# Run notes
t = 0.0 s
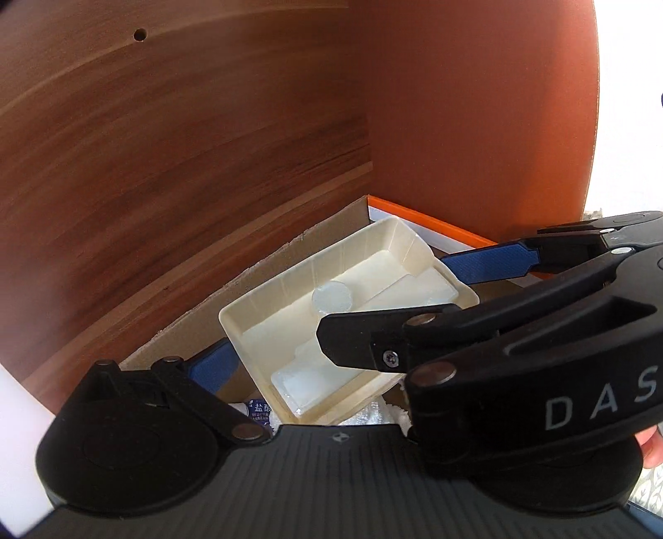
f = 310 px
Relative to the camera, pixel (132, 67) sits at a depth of 157 mm.
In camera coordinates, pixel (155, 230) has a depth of 223 mm.
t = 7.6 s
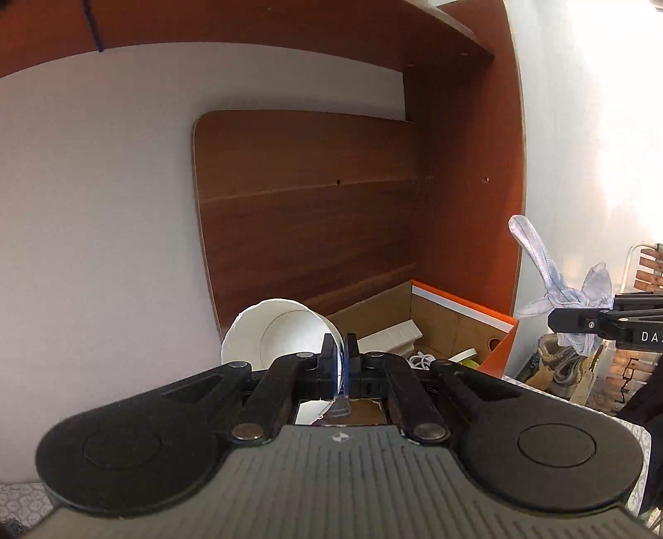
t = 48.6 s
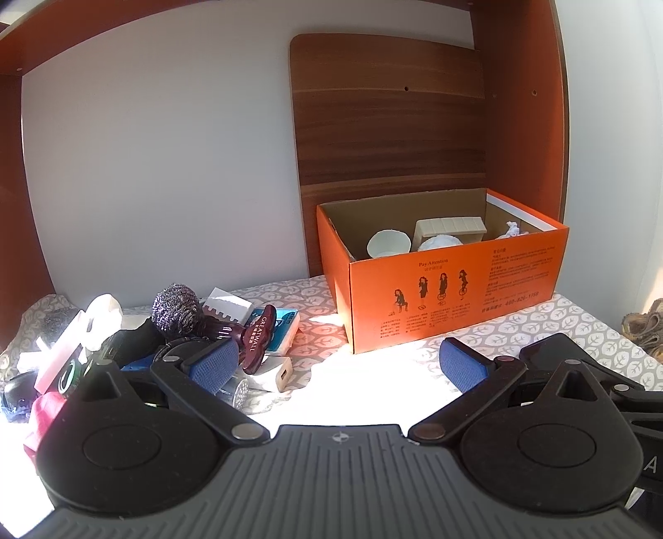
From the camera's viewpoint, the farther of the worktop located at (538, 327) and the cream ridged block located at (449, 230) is the cream ridged block.
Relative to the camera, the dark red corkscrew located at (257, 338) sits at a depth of 248 mm.
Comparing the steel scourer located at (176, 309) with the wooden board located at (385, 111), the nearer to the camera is the steel scourer.
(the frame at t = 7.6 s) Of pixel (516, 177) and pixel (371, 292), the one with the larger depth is pixel (371, 292).
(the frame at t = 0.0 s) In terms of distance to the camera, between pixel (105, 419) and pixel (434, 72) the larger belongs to pixel (434, 72).
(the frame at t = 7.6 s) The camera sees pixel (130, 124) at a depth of 257 mm.
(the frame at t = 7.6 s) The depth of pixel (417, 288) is 530 mm.
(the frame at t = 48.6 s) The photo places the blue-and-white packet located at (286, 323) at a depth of 286 mm.
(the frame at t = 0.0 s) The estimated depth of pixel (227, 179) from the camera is 256 mm.
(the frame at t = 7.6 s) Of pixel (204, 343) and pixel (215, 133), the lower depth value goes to pixel (215, 133).
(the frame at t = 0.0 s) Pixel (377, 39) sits 270 mm from the camera.
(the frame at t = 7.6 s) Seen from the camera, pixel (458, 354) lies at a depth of 450 mm.
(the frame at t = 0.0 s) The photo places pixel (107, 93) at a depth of 151 mm.
